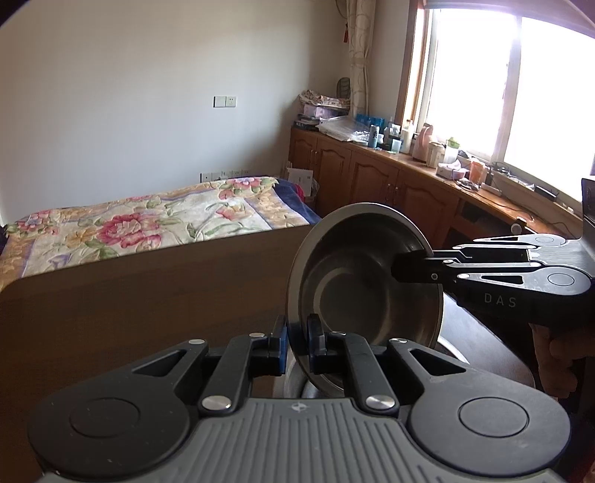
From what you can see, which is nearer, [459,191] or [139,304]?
[139,304]

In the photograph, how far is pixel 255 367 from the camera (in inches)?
3.74

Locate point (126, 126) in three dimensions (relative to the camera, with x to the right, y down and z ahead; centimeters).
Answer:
(-118.7, -90.3, 145.0)

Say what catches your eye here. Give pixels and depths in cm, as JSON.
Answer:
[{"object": "brown table", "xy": [149, 297], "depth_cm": 30.7}, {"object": "steel bowl", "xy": [357, 286], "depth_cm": 20.4}]

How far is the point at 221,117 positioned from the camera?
179.5cm

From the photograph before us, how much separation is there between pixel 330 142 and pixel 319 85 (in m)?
0.726

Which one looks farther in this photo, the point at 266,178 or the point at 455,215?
the point at 266,178

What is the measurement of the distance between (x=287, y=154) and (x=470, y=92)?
1539mm

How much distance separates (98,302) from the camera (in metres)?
0.279

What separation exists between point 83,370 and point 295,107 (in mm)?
2305

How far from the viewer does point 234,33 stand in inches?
57.34

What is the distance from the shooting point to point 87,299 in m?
0.278

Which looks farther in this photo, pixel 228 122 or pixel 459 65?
pixel 228 122

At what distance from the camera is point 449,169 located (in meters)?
1.181

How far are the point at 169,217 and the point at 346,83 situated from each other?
1.827 metres

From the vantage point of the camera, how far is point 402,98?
158.5 centimetres

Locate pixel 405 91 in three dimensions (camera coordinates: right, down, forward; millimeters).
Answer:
(711, -1149, 1547)

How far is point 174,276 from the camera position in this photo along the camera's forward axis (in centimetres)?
34.9
